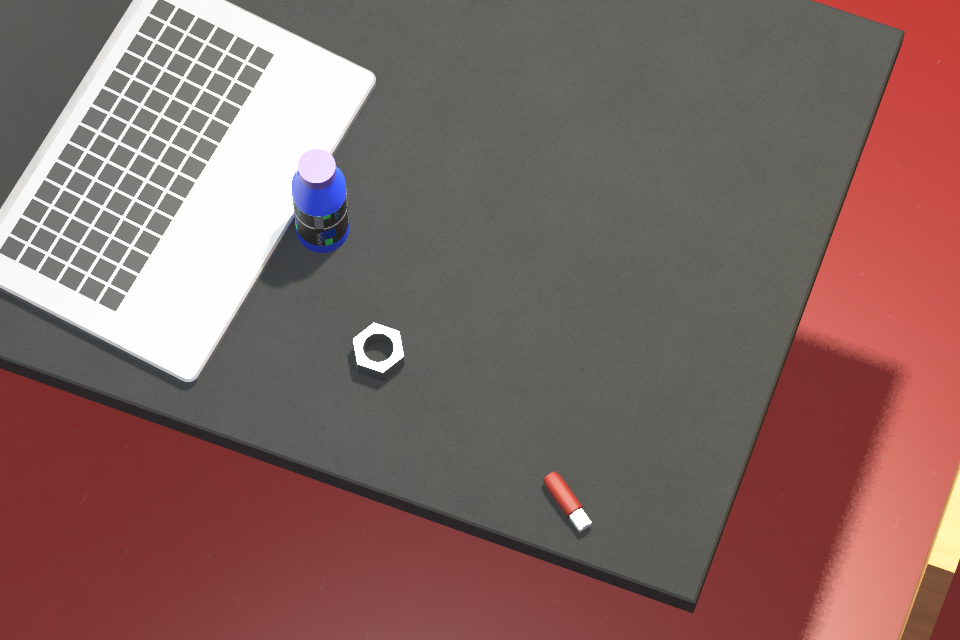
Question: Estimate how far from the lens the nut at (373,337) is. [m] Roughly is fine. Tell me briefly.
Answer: Looks like 3.1 m.

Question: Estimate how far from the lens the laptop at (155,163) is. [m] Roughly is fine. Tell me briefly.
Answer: Looks like 3.1 m.

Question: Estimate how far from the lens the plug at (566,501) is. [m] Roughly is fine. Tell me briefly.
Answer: Looks like 3.0 m.

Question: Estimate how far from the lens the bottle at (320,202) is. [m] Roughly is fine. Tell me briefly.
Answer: Looks like 3.0 m.

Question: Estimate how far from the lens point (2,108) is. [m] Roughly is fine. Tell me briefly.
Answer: Looks like 3.1 m.

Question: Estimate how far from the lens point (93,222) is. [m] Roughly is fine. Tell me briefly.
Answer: Looks like 3.1 m.

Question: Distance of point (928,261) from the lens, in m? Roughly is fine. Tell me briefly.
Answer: Roughly 3.8 m from the viewpoint.

